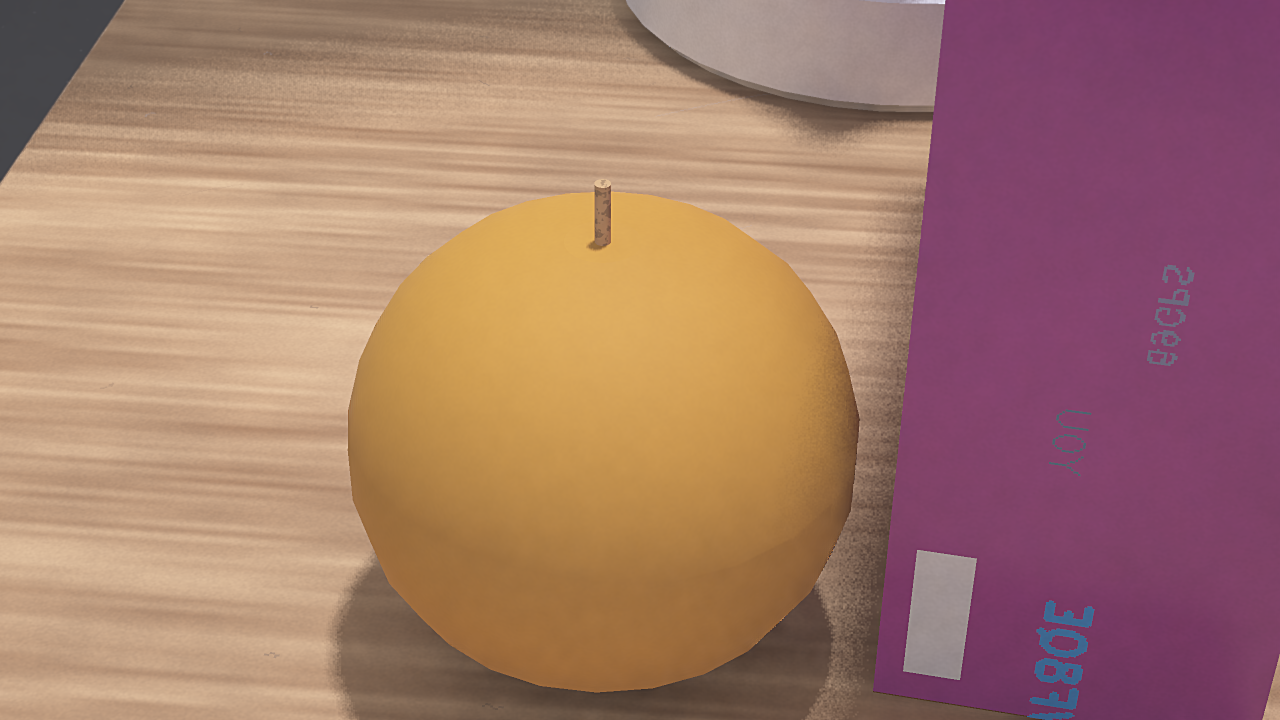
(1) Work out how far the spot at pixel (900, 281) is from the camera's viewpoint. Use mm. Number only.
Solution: 435
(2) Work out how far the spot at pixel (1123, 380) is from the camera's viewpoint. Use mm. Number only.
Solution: 289
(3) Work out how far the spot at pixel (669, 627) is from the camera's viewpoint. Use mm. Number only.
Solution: 299
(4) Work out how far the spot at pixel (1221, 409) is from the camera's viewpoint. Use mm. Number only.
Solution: 288
